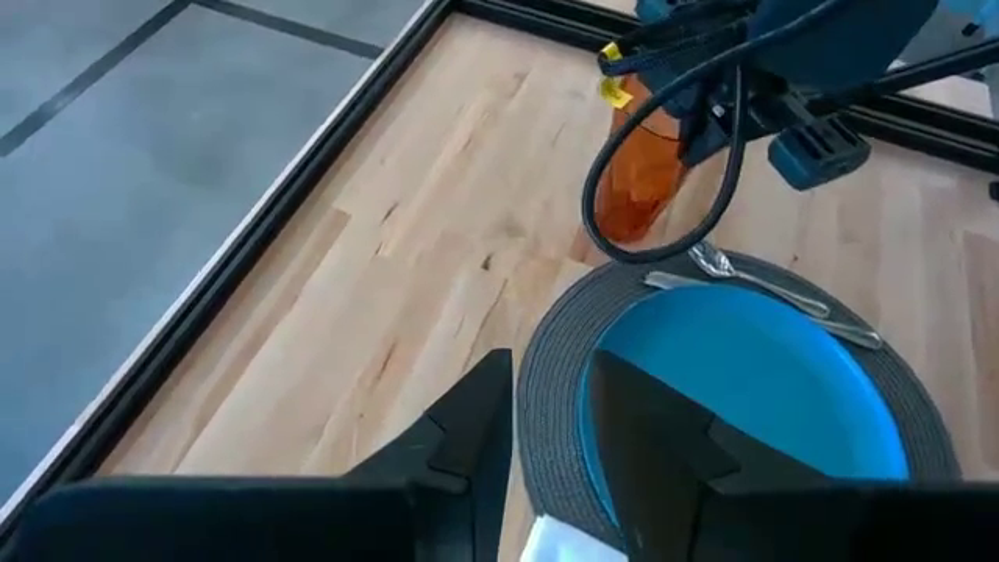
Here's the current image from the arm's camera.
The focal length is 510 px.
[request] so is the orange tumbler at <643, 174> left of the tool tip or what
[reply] nope
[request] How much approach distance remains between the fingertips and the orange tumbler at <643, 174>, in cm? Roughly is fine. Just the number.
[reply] 37
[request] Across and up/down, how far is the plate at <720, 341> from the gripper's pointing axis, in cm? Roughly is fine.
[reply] 19 to the right, 16 down
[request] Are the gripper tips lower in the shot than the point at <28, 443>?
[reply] nope
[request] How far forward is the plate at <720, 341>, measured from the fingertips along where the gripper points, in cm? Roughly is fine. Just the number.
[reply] 34
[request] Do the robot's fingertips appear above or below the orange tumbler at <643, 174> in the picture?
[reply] below
